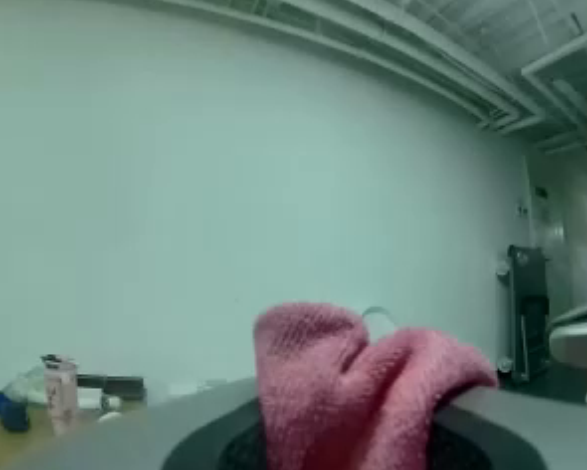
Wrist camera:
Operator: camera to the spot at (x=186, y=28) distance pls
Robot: ~142.8 centimeters
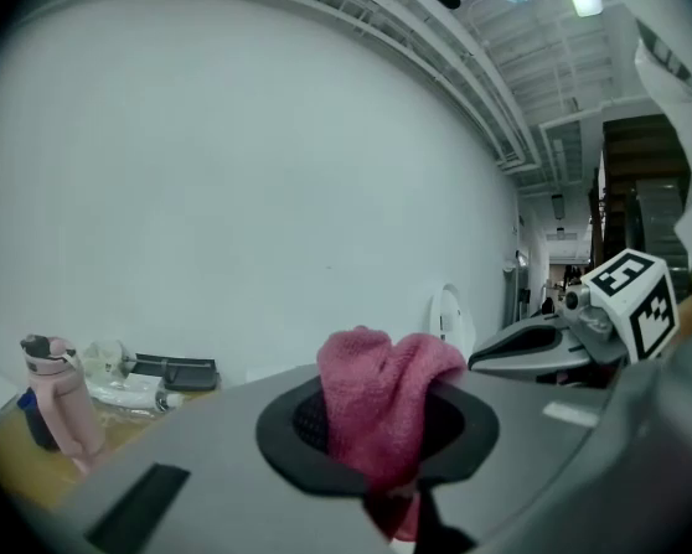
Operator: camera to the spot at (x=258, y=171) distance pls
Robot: ~58.9 centimeters
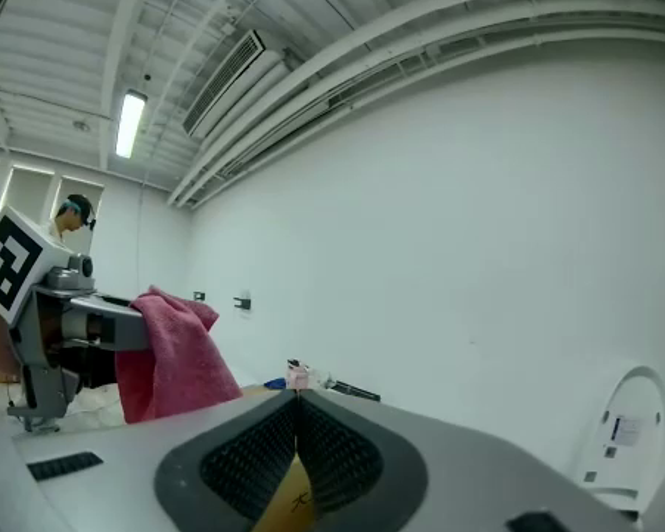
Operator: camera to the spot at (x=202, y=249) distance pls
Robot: ~294.8 centimeters
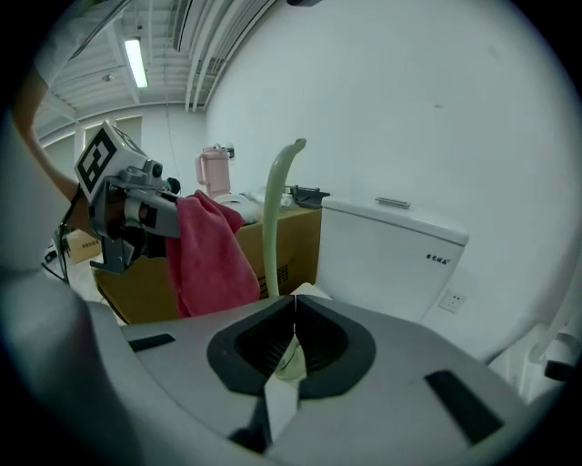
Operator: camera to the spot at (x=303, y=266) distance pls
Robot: ~58.9 centimeters
